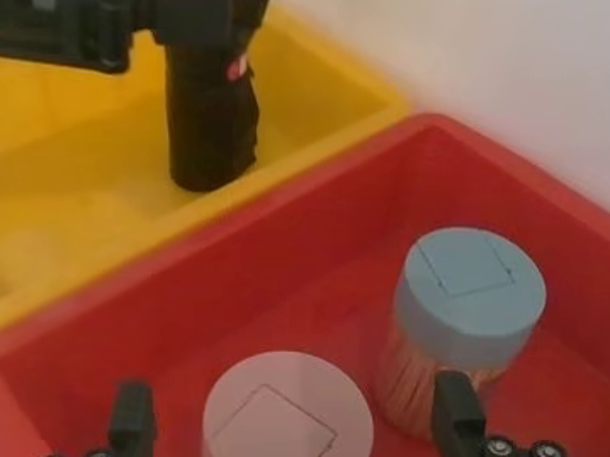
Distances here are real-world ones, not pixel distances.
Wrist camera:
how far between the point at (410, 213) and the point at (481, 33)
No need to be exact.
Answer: 0.09 m
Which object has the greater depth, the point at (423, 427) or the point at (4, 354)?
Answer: The point at (423, 427)
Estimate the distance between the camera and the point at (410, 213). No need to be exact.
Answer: 0.36 m
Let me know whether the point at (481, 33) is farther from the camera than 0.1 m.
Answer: Yes
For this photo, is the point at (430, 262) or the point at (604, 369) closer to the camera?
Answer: The point at (430, 262)
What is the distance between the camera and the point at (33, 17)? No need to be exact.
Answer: 0.14 m
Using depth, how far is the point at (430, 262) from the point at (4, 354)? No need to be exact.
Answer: 0.15 m
